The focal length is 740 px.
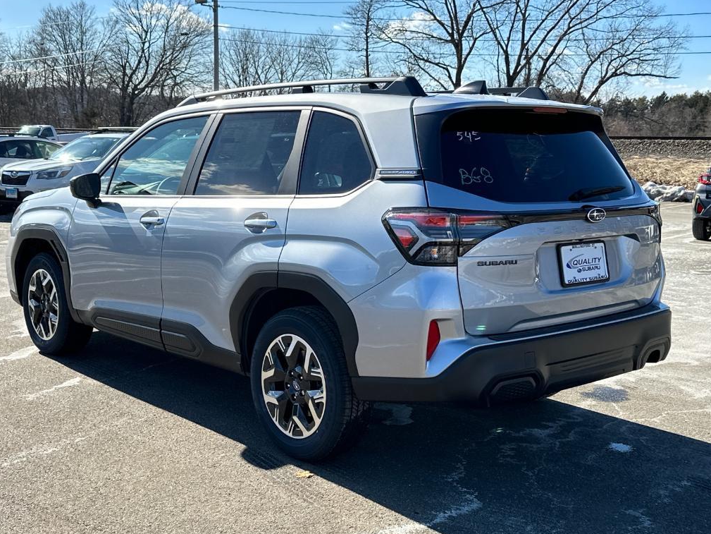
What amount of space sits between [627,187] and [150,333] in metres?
2.80

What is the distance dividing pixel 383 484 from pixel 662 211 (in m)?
17.3

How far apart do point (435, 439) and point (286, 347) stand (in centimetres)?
100

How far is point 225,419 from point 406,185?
1879 millimetres

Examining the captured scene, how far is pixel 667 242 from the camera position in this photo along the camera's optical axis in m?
12.8

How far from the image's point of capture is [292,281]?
3.48 metres

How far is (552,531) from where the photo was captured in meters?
2.97

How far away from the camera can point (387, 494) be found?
331 cm

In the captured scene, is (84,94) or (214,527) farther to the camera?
(84,94)

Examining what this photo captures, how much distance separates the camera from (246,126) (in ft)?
13.3

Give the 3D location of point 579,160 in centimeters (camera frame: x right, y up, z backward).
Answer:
(109, 52, -362)

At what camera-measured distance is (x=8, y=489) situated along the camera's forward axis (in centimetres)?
334

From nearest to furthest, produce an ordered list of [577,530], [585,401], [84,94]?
[577,530]
[585,401]
[84,94]

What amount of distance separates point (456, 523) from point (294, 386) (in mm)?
1027

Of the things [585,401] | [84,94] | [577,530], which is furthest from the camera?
[84,94]

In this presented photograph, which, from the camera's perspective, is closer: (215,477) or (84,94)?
(215,477)

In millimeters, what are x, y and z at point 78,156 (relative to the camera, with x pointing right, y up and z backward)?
(-5682, 2256, -15268)

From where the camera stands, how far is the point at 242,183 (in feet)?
12.9

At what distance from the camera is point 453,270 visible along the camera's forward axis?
3040 mm

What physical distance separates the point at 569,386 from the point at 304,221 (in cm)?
142

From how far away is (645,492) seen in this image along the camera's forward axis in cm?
334

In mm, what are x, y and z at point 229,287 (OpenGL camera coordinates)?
(-647, -105, -3816)

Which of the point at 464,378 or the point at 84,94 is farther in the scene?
the point at 84,94
